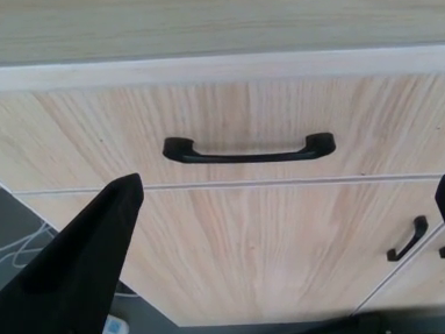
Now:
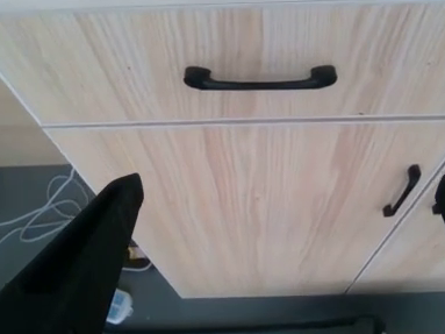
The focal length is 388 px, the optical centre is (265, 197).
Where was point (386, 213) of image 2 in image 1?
[390, 258]
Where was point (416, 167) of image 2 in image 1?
[423, 217]
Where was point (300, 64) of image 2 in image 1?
[293, 132]
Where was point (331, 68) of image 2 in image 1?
[329, 135]
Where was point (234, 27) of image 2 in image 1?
[216, 100]
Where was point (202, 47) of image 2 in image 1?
[182, 119]
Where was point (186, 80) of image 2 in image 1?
[165, 153]
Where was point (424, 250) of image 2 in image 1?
[431, 284]
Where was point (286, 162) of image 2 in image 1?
[282, 217]
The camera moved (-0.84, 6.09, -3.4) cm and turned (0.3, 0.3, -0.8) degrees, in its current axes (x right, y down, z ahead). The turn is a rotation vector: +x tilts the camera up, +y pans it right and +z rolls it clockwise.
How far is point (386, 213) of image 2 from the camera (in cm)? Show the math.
Match in image 1: (390, 258)
Lens distortion: small
Corrected for the turn = (390, 258) rotated by (-0.3, -0.3, 0.8) degrees = (387, 262)
Disparity in y = 262 - 213 = 49 px
Pixels from centre = 262 - 197 = 65 px
Depth = (focal length * move down - pixels from centre * move ahead) / disparity = (388 * 6.09 - 65 * (-3.4)) / 49 = (2362.92 - (-221)) / 49 = 2583.92 / 49 = 52.7 cm
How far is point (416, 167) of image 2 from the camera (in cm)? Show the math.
Match in image 1: (423, 217)
Lens distortion: small
Corrected for the turn = (423, 217) rotated by (-0.3, -0.3, 0.8) degrees = (420, 221)
Disparity in y = 221 - 167 = 54 px
Pixels from centre = 221 - 197 = 24 px
Depth = (focal length * move down - pixels from centre * move ahead) / disparity = (388 * 6.09 - 24 * (-3.4)) / 54 = (2362.92 - (-81.6)) / 54 = 2444.52 / 54 = 45.3 cm
